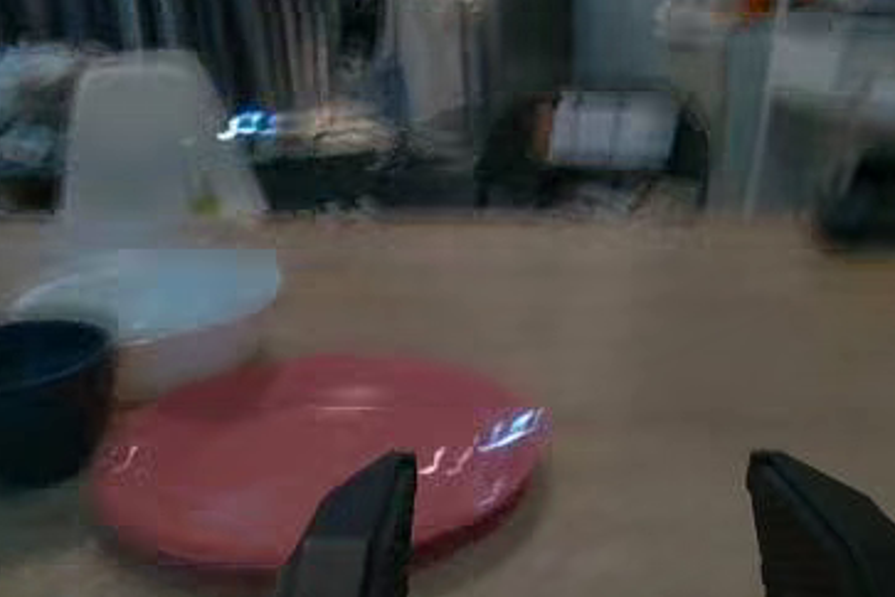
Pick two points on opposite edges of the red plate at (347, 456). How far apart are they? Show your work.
Real size ≈ 20.1 cm
Edges: (93, 488), (549, 432)
Size in the image = √((549 − 93)² + (488 − 432)²) = 459 px
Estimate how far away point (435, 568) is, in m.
0.384
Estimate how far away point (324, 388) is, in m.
0.522
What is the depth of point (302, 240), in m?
0.843
